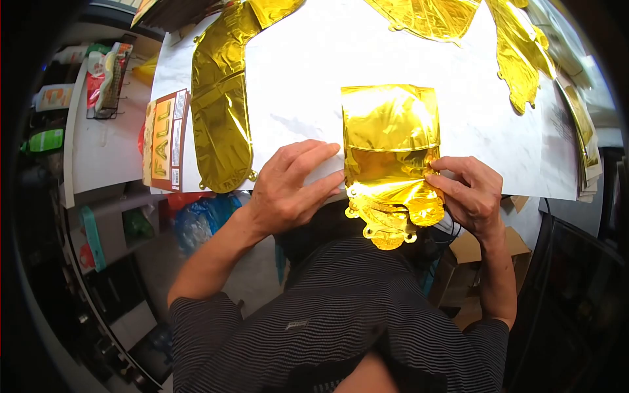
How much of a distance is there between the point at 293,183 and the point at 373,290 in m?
0.185

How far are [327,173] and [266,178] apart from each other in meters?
0.084

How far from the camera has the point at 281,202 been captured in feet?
0.737

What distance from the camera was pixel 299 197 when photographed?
22.6cm

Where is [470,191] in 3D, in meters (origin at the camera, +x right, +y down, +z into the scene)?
(0.180, -0.021, 0.194)

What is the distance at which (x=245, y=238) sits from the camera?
0.908 feet

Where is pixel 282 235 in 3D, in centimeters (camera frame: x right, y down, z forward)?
(-10.4, 7.1, 52.8)

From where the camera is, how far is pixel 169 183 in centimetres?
31.7

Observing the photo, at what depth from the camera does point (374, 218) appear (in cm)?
24.6

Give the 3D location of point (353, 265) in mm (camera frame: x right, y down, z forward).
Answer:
(58, 101, 349)

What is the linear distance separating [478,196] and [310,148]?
20.7cm

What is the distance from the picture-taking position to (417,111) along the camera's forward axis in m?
0.217

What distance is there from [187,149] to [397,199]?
362mm

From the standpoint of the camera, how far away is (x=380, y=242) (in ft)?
0.759

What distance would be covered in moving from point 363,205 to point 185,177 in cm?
32.1

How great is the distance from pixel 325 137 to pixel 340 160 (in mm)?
37

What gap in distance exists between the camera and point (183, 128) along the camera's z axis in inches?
11.45

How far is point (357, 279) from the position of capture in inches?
12.31
